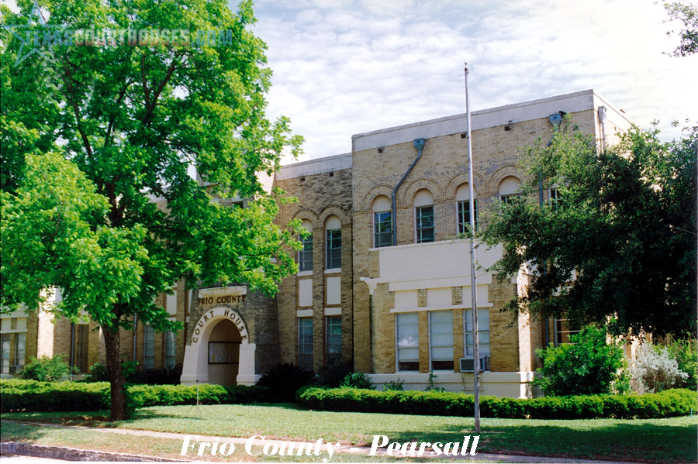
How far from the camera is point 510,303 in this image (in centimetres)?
1680

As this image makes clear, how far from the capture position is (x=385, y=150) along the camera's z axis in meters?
27.2

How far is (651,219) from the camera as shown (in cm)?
1349

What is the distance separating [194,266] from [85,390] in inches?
363

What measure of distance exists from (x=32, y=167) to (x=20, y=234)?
170 cm

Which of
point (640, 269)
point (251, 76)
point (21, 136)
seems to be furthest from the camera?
point (251, 76)

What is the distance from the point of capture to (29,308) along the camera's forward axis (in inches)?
636

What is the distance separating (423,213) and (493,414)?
9148 millimetres

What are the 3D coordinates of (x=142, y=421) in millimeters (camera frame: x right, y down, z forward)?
(-5541, 5073, 18391)

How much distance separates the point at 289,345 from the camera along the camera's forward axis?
29625 mm

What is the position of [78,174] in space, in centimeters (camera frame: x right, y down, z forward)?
(-594, -126, 1509)

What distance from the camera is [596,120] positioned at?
75.6ft

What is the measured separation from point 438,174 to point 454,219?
1836 mm

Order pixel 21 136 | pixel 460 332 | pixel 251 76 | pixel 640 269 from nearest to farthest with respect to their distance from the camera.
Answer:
pixel 640 269 < pixel 21 136 < pixel 251 76 < pixel 460 332

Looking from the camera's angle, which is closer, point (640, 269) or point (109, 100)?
point (640, 269)

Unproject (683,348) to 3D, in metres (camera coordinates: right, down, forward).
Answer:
(10.91, 3.79, 22.36)

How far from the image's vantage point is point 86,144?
17703mm

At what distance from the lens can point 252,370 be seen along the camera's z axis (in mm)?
28266

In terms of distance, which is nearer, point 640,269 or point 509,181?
point 640,269

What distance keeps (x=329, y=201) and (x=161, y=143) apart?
11981 mm

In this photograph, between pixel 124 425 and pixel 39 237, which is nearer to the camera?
pixel 39 237

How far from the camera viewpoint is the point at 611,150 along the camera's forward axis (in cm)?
1466

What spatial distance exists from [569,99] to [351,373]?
12430 millimetres
